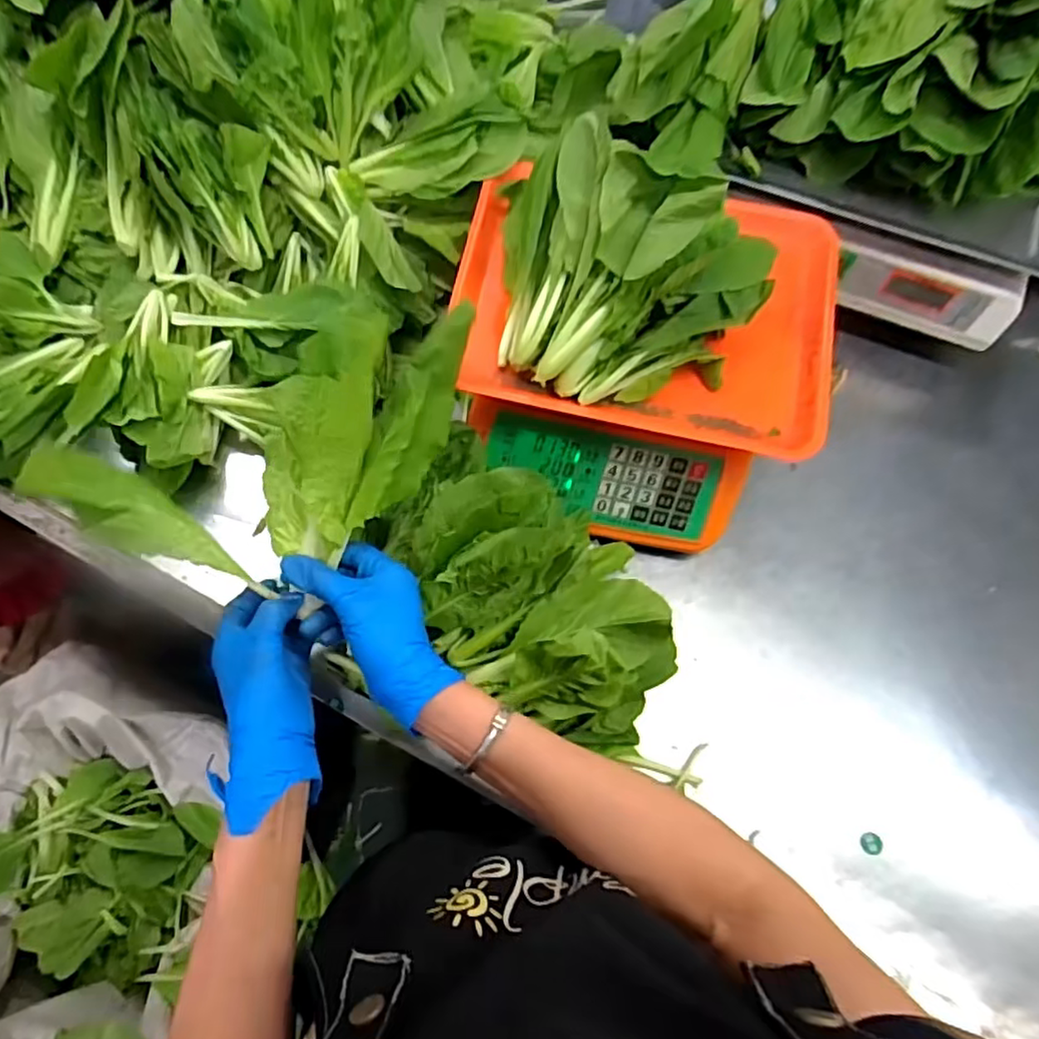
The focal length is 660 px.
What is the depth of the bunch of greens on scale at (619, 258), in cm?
47.1
